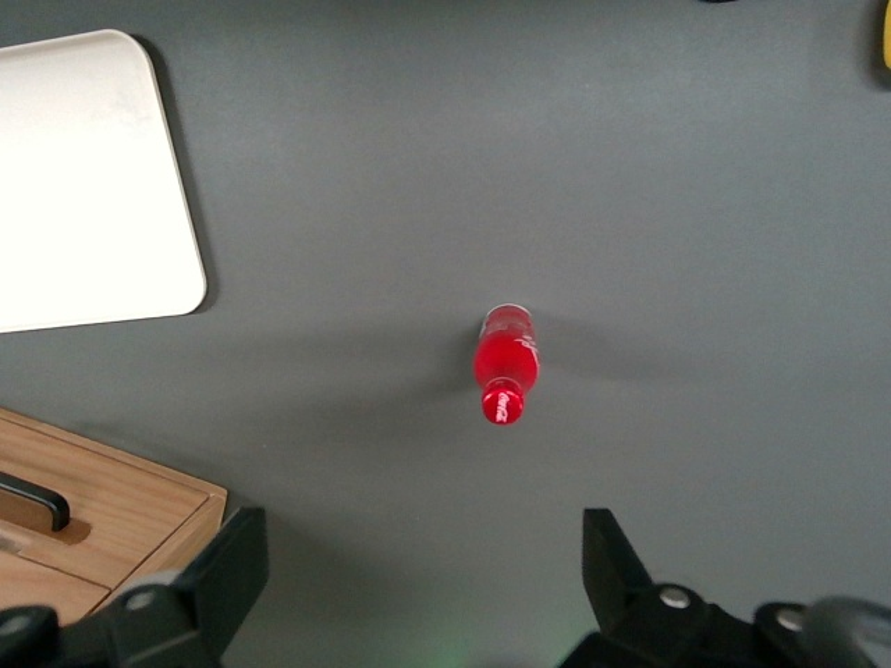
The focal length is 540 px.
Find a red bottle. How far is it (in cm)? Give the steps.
Position in the image: (506, 361)
Edges: (474, 364), (538, 364)
Size in the image = 538 - 474 = 64 px
Actual size ≈ 4.9 cm
Depth = focal length * actual size / size in the image = 540 * 4.9 / 64 = 41.3 cm
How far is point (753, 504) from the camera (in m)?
0.56
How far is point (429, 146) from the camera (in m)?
0.49
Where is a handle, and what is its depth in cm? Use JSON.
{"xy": [22, 490], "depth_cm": 48.9}
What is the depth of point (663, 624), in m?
0.09
